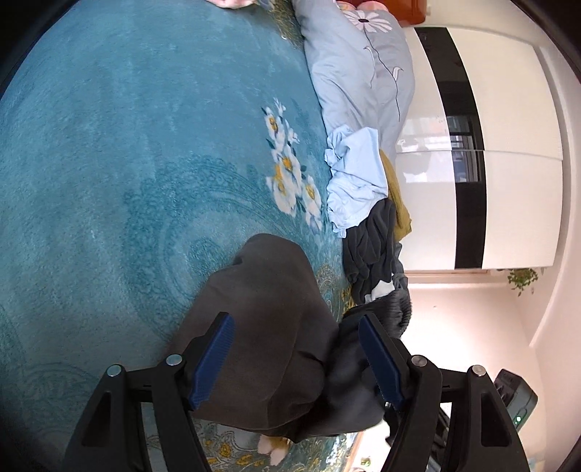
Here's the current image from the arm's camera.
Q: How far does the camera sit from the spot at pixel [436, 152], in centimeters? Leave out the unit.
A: 120.0
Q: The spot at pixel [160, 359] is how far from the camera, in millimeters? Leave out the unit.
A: 135
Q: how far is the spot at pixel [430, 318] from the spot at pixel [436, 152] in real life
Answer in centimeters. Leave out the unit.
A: 187.0
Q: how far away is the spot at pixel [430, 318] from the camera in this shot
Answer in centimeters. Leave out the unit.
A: 219.4
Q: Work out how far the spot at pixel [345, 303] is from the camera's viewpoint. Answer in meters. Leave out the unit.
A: 0.511
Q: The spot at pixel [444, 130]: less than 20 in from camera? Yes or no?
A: No
